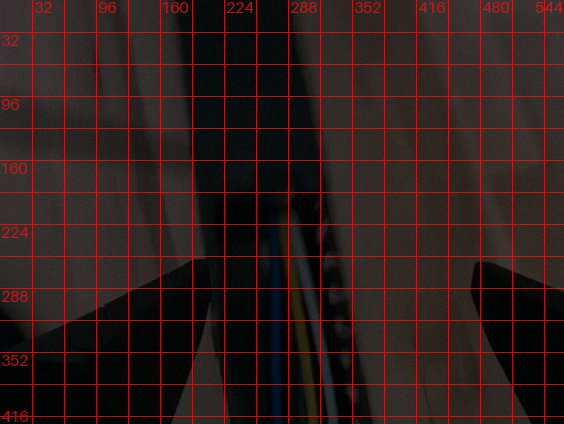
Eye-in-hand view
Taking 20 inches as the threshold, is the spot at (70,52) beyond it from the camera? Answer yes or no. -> no
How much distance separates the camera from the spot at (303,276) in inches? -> 7.5 inches
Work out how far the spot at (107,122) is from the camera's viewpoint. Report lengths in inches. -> 7.8 inches
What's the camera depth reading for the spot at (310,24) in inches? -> 9.0 inches
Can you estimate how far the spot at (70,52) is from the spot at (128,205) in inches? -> 3.4 inches
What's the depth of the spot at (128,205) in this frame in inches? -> 7.5 inches
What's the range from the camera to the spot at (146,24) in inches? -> 8.4 inches
